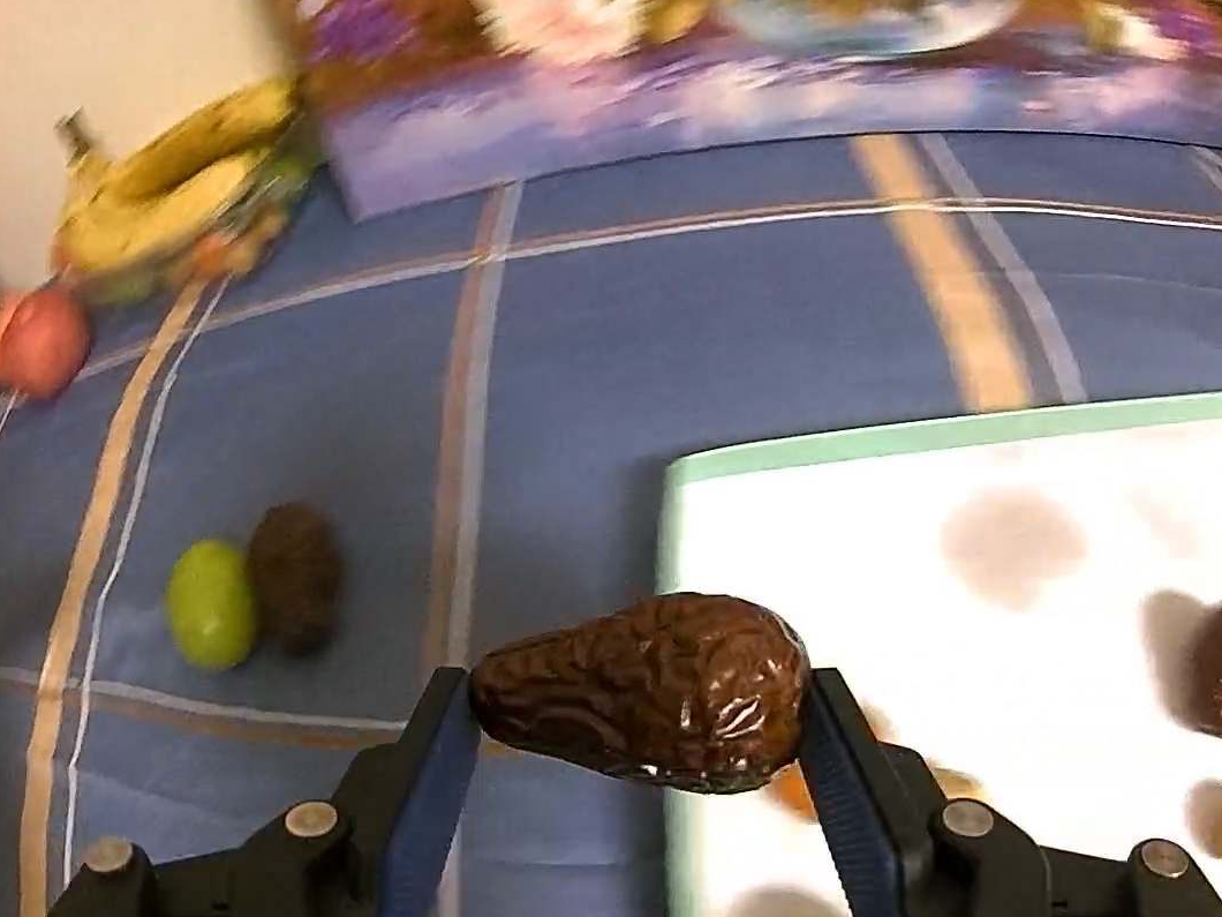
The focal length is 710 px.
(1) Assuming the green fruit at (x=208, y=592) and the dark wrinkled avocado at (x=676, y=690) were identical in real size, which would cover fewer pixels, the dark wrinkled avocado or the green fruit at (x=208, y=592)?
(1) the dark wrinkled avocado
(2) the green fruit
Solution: (2) the green fruit
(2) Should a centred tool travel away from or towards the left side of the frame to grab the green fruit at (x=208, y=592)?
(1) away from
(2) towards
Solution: (2) towards
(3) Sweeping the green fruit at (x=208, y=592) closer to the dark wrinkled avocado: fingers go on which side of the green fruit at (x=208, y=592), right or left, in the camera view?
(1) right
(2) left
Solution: (2) left
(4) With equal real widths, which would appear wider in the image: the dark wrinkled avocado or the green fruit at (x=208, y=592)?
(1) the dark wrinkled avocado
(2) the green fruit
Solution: (1) the dark wrinkled avocado
